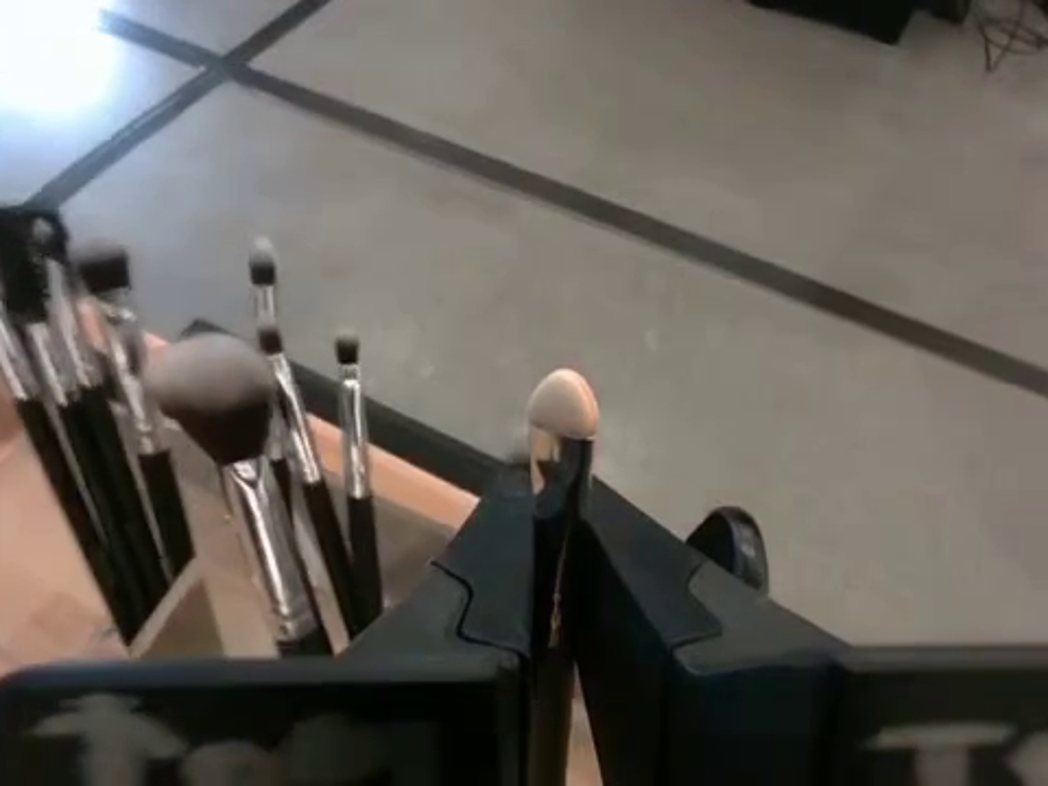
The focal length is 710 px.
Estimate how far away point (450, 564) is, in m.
0.074
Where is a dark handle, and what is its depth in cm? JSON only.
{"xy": [158, 470], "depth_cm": 17.5}
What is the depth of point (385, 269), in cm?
144.2
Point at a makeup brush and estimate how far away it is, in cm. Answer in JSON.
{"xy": [99, 260], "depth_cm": 15.5}
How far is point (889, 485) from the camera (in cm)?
124.0
